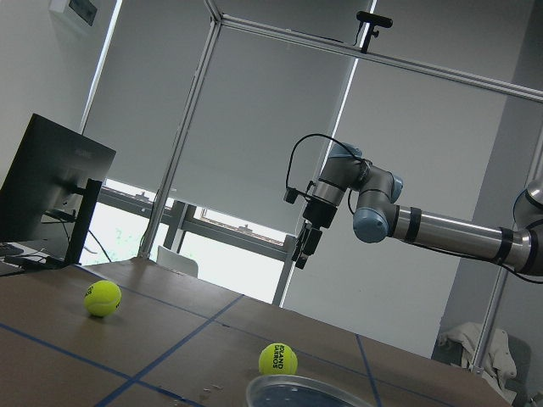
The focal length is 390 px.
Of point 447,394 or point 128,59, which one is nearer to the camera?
point 447,394

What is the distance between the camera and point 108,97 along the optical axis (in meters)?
2.797

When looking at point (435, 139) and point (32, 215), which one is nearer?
point (32, 215)

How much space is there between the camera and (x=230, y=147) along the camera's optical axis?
105.90 inches

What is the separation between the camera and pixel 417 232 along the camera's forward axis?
0.833 meters

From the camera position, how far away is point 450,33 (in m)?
2.555

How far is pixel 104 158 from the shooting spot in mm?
1326

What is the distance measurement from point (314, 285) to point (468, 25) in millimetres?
1951

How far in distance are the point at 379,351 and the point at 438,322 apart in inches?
55.10

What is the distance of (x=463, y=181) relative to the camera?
8.025ft

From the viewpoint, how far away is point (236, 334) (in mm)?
909

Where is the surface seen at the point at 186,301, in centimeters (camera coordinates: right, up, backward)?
(-22.6, -25.6, -104.5)

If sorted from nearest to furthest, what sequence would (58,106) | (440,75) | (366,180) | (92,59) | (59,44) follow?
(366,180) < (440,75) < (59,44) < (58,106) < (92,59)

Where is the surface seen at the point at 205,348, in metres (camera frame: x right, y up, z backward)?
(-0.128, -0.281, -0.767)

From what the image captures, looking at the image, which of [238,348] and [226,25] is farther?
[226,25]

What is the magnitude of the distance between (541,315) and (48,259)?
9.170 feet

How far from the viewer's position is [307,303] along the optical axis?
2.454m

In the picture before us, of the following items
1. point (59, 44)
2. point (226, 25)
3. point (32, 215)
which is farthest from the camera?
point (59, 44)

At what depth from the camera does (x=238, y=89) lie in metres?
2.695

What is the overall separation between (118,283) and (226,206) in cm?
168.6

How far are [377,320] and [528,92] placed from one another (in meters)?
1.560

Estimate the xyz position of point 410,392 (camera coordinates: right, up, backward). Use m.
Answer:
(0.313, -0.423, -0.888)

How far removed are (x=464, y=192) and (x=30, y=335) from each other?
7.976 feet
